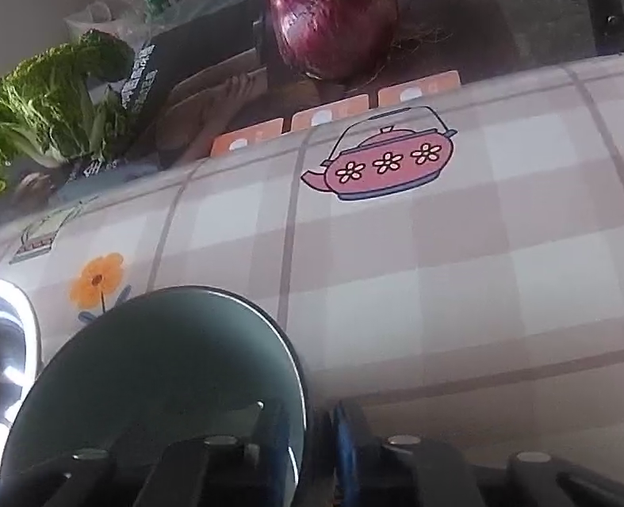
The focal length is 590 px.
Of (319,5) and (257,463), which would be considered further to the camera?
(319,5)

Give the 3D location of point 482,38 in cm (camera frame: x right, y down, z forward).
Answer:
(12.1, -15.4, 39.3)

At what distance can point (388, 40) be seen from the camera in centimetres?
39.1

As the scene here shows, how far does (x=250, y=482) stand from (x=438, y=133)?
22.0 cm

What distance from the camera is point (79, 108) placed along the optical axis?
0.452 metres

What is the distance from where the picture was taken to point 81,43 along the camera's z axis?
476 millimetres

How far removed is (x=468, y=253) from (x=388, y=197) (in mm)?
51

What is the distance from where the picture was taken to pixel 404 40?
0.421m

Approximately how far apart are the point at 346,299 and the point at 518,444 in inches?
3.59

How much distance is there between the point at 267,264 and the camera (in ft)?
0.865

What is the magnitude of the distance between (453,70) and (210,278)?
0.226 metres

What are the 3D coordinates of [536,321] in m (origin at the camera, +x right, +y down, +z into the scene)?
(0.078, 0.023, 0.196)

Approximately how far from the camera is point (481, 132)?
0.874 feet

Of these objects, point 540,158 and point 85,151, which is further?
point 85,151

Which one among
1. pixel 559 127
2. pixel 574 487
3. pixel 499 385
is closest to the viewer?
pixel 574 487

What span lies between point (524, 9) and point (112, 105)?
0.991 metres

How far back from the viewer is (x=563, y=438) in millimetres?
167

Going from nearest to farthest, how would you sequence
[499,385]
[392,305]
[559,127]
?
[499,385], [392,305], [559,127]

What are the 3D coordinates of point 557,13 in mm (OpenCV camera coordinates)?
(506, -500, 1085)

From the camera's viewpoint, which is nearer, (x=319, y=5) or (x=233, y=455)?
(x=233, y=455)

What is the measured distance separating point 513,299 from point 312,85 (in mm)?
281

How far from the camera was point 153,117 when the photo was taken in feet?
1.657

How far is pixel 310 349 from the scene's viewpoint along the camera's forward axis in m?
0.226
